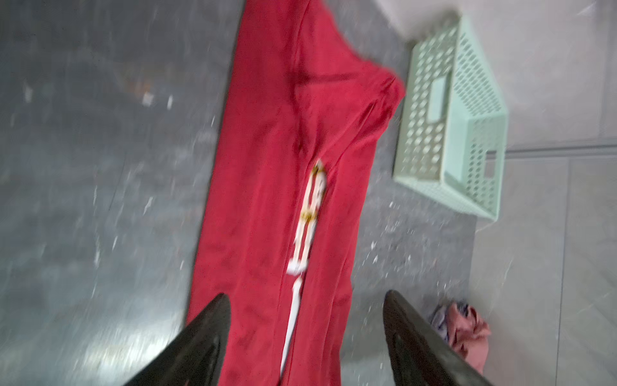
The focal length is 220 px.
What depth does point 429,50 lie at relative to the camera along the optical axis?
356 mm

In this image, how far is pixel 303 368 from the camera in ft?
0.833

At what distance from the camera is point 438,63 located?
0.337m

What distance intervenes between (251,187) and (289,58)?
134 millimetres

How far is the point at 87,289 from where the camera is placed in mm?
147

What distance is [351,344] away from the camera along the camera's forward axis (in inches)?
12.71

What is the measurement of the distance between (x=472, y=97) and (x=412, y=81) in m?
0.224

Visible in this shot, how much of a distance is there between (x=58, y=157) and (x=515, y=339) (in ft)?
3.073

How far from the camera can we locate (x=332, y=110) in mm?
261

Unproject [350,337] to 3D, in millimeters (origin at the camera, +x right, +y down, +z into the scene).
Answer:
(62, 213, 320)

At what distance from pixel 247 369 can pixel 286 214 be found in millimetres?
144

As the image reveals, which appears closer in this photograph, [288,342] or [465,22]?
[288,342]

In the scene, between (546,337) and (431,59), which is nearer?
(431,59)

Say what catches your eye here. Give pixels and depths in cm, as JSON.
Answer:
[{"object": "salmon-pink t-shirt", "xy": [468, 330], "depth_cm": 49.8}, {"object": "mint-green perforated basket", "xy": [424, 133], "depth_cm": 33.3}]

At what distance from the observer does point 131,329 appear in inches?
6.38

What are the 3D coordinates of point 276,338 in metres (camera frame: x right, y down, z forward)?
(-0.035, 0.158, 0.236)

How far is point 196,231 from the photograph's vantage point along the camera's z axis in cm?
18.7

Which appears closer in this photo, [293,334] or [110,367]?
[110,367]
